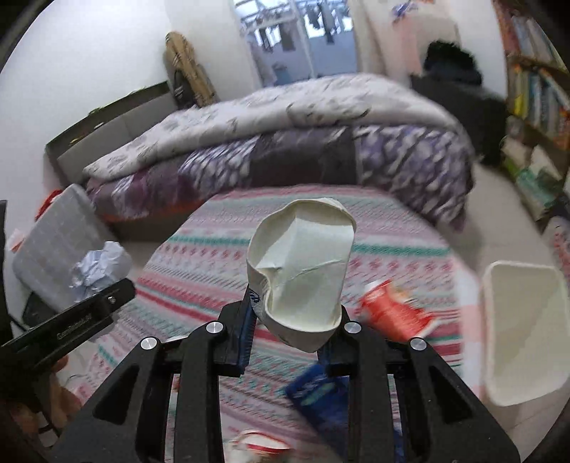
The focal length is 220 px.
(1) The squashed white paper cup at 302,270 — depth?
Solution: ~0.081 meters
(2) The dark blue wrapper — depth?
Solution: ~0.159 meters
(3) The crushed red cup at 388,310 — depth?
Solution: ~0.208 meters
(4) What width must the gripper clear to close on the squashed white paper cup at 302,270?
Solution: ~0.039 meters
